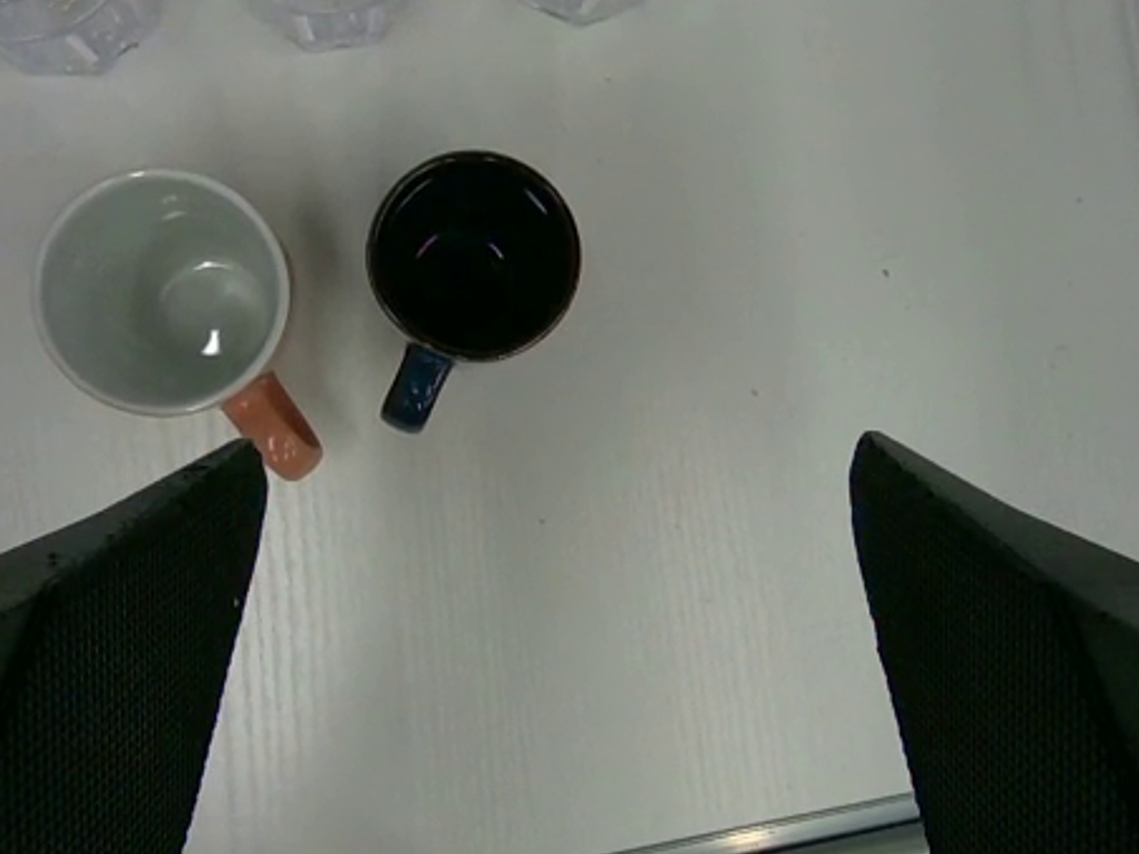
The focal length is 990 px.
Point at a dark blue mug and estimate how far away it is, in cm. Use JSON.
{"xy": [477, 240], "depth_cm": 34.6}
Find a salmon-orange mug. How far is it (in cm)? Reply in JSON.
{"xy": [162, 278], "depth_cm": 34.4}
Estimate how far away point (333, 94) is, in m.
0.368
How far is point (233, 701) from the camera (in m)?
0.349
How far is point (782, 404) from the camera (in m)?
0.388
